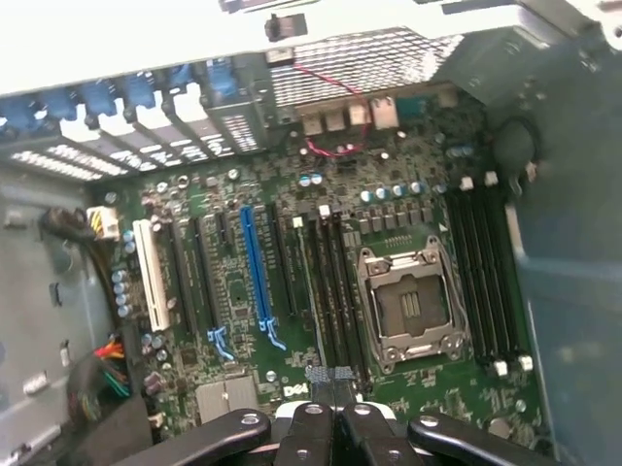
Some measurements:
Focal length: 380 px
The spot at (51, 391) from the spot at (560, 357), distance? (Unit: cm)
34.4
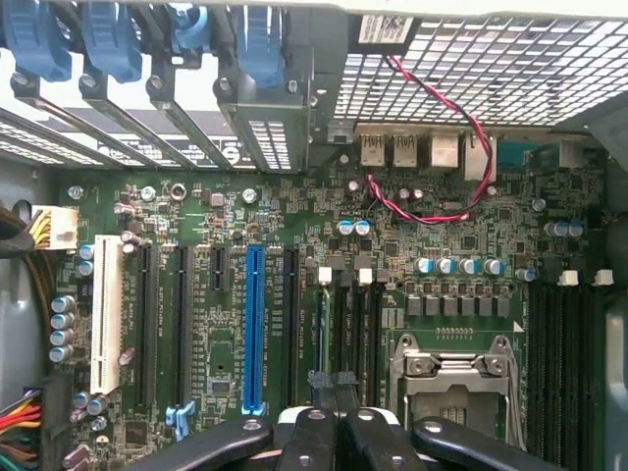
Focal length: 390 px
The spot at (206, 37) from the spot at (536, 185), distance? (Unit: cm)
20.6
